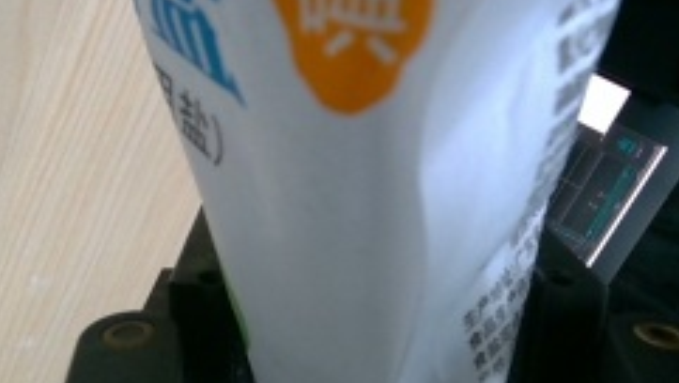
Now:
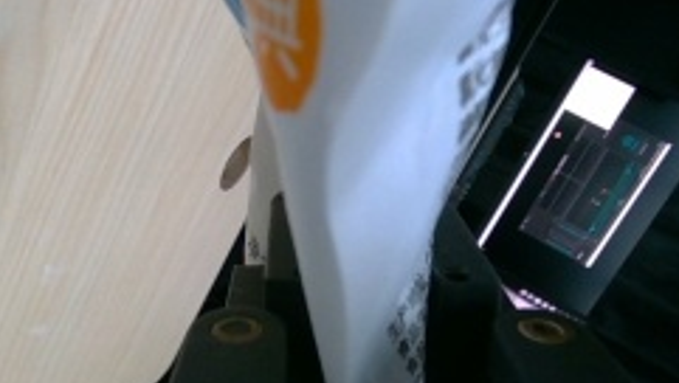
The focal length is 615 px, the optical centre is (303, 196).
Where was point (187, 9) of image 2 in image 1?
hidden
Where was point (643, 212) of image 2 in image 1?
[640, 215]
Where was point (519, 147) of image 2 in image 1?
hidden
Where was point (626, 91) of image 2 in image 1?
[622, 94]
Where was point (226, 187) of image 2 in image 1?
hidden
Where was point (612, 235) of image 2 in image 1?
[610, 238]
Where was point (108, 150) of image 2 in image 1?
[96, 156]
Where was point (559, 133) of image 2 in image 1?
hidden
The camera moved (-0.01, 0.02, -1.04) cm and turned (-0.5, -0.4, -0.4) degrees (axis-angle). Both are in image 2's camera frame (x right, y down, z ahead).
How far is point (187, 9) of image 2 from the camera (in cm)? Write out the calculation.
In image 1: hidden, so can't triangulate
Estimated depth ≈ 30.9 cm
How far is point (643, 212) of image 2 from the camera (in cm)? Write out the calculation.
In image 1: (640, 215)
Lens distortion: small
Corrected for the turn = (640, 215) rotated by (0.5, 0.4, 0.4) degrees = (645, 212)
Shift in x = 645 - 643 = 2 px, too small to triangulate
Estimated depth ≈ 180.3 cm
